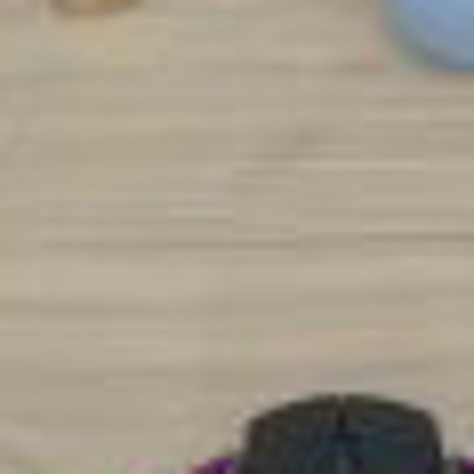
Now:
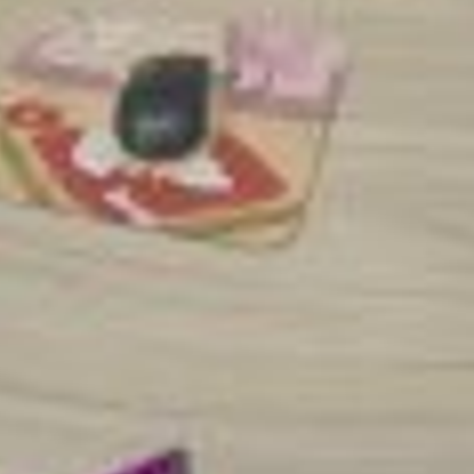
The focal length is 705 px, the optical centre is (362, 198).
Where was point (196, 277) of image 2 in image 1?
out of view
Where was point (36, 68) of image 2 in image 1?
out of view
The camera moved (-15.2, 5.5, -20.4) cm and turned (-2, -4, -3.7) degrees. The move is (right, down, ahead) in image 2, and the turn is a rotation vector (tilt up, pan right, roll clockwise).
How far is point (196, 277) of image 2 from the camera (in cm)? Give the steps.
Same point in image 1: out of view, so can't triangulate
Depth by eye: about 38.0 cm
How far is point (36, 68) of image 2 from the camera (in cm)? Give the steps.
Same point in image 1: out of view, so can't triangulate
Depth by eye: about 49.2 cm
